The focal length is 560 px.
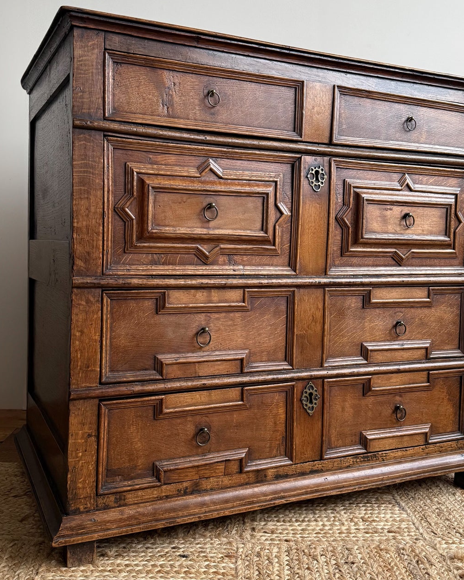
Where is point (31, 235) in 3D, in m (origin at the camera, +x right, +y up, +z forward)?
(-0.62, 0.17, 1.76)

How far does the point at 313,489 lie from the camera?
149cm

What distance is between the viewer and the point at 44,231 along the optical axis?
157 cm

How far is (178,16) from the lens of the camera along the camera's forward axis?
2133mm

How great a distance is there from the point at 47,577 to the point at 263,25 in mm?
1974

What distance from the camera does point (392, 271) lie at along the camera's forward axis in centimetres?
157

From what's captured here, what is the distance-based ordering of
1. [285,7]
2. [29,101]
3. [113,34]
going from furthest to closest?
1. [285,7]
2. [29,101]
3. [113,34]

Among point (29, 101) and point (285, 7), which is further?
point (285, 7)

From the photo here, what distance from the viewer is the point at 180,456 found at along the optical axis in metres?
1.36

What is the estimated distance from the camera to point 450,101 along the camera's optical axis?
1.60m

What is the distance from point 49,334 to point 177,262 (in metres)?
0.46

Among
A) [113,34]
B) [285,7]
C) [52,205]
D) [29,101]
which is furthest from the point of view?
[285,7]

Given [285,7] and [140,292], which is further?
[285,7]

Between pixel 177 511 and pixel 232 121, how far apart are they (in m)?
0.94

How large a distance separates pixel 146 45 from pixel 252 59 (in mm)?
267

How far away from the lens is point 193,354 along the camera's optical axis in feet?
4.46

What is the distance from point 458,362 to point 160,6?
1.66 m

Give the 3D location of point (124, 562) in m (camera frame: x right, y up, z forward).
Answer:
(-0.24, -0.61, 1.28)

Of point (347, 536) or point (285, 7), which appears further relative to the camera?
point (285, 7)

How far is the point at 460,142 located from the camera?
1642 mm

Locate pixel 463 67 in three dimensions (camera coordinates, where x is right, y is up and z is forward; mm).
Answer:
(961, 921, 2293)

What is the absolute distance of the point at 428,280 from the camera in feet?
5.26

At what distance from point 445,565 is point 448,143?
3.67 ft
